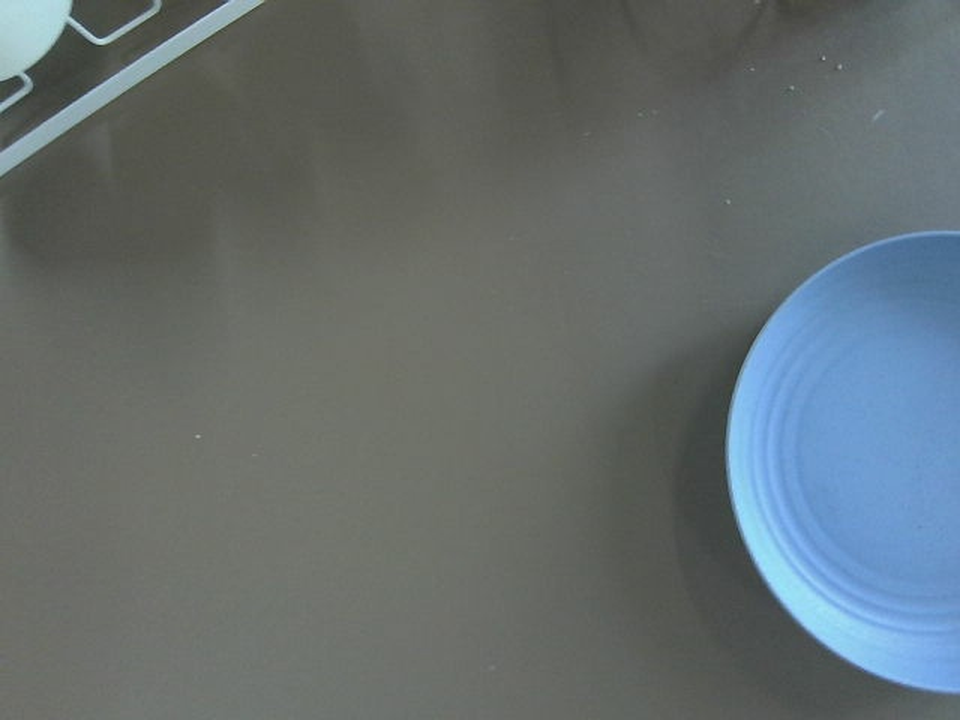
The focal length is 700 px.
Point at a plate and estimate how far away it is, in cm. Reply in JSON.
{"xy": [845, 423], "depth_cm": 36.9}
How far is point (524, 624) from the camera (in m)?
0.369
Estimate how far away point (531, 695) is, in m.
0.365
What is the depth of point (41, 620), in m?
0.380
